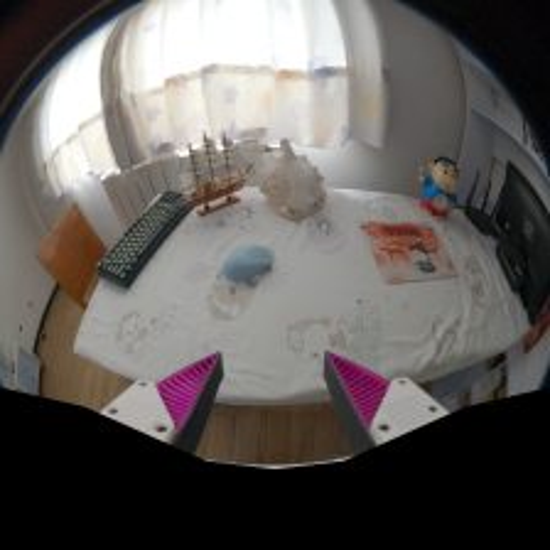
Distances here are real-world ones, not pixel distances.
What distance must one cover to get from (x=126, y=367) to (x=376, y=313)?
47.4cm

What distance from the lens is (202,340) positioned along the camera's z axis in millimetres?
338

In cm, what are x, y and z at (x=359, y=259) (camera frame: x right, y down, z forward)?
(18.7, -3.3, 45.0)

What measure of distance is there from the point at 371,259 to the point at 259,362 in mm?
326

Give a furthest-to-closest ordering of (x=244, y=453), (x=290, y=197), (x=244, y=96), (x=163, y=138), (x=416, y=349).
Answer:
(x=244, y=453) → (x=163, y=138) → (x=244, y=96) → (x=290, y=197) → (x=416, y=349)

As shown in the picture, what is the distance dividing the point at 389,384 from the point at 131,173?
1.065 meters

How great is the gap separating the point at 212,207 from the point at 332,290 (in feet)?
1.319

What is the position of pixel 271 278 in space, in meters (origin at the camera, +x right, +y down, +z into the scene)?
(-0.008, 0.009, 0.420)

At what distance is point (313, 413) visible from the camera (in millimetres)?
865

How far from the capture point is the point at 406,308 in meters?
0.366

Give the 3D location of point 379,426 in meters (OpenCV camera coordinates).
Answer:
(0.043, 0.062, 0.063)

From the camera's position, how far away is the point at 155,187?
2.612 ft

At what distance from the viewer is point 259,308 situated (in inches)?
14.90

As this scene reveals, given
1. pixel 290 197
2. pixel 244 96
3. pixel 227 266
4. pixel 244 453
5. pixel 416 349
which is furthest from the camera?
pixel 244 453

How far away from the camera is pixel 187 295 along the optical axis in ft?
1.294

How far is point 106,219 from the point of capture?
100.4cm

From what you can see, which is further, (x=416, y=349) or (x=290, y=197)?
(x=290, y=197)

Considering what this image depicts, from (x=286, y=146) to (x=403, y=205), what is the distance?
43.2cm

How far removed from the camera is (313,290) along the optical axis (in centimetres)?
40.0

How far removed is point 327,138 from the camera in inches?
23.61

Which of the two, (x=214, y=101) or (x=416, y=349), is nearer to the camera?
(x=416, y=349)

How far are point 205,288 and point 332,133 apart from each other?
615 mm

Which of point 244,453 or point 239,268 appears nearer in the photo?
point 239,268
